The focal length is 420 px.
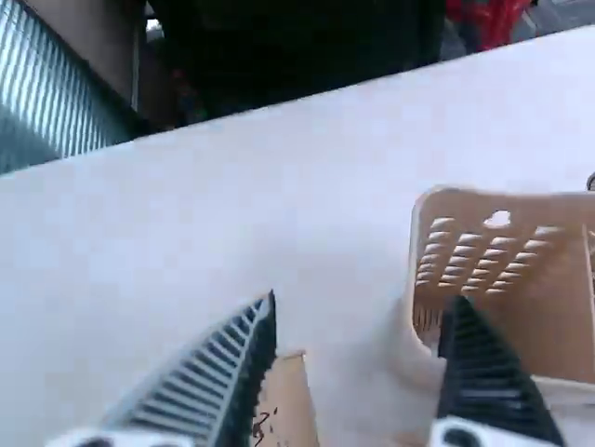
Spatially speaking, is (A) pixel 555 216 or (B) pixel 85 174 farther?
(B) pixel 85 174

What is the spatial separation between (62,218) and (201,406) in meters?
0.404

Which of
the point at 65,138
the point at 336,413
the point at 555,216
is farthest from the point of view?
the point at 65,138

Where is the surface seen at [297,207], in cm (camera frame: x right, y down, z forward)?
(0.2, -1.6, 37.8)

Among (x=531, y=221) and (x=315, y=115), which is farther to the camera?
(x=315, y=115)

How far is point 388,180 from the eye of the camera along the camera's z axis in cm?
37.4

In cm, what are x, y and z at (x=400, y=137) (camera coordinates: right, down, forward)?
(9.8, -8.2, 39.4)

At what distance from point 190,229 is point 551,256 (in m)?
0.286

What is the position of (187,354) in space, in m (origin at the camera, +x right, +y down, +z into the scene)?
(-0.025, 0.030, 0.098)

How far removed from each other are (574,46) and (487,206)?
311mm

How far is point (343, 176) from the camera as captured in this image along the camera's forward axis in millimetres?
384

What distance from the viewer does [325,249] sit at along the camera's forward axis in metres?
0.355

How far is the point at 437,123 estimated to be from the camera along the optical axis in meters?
0.394

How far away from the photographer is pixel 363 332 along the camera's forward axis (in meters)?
0.319

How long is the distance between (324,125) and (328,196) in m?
0.083

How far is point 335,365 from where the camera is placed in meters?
0.312

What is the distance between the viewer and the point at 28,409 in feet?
1.119

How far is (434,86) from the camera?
0.414 meters

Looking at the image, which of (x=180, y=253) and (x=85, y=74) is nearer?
(x=180, y=253)

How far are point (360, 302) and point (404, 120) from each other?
7.21 inches

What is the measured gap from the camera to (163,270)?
37.5 cm

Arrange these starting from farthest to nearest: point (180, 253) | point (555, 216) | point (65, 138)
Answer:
point (65, 138)
point (180, 253)
point (555, 216)

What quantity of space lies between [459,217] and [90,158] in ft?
1.290
